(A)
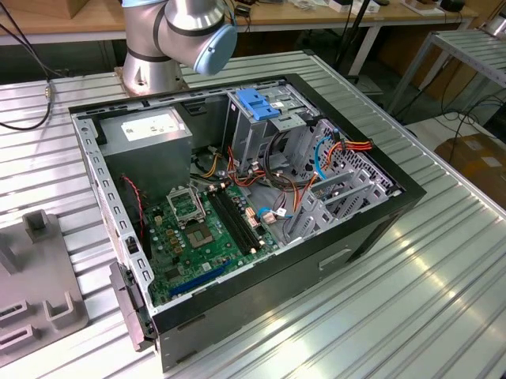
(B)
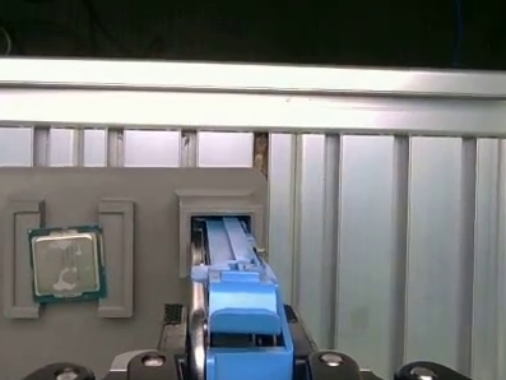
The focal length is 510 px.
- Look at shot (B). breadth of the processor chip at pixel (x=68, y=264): 3.6 cm
